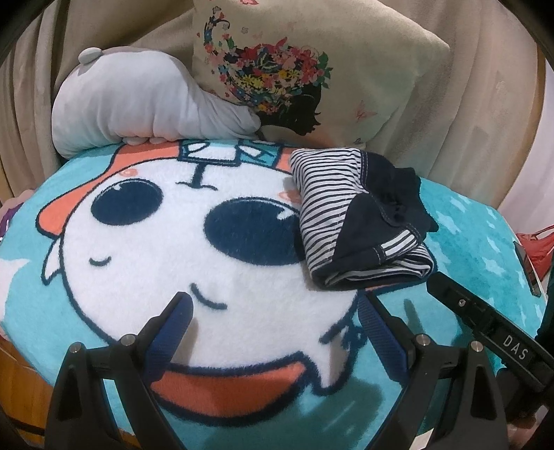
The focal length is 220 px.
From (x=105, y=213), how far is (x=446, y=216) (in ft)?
1.639

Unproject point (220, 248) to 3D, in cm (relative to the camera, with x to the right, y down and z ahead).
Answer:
(-4.9, 2.0, 18.2)

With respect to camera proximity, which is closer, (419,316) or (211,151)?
(419,316)

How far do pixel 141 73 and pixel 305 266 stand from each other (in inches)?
13.68

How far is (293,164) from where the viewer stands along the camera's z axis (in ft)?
0.758

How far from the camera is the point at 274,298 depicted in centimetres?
15.4

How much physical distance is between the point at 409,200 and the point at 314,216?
13.2cm

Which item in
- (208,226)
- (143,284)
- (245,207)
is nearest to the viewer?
(143,284)

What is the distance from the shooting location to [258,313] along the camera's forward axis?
0.144 metres

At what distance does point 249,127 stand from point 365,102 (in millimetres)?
186

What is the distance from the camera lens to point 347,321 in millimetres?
145

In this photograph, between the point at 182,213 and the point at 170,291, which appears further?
the point at 182,213

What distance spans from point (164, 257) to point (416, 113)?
459 millimetres

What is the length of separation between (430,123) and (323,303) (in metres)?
0.392

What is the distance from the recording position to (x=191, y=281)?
15.4 cm

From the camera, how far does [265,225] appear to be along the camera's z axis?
0.689 ft

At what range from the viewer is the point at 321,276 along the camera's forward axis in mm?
150

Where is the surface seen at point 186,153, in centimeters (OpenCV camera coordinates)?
(-13.8, -11.1, 29.8)

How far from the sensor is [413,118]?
31.5 cm

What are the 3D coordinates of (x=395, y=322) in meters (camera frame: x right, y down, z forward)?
(0.052, 0.042, 0.076)

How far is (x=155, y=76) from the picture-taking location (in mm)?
224

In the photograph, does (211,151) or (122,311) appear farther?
(211,151)

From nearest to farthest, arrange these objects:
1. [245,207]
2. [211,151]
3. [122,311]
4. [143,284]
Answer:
[122,311] < [143,284] < [245,207] < [211,151]
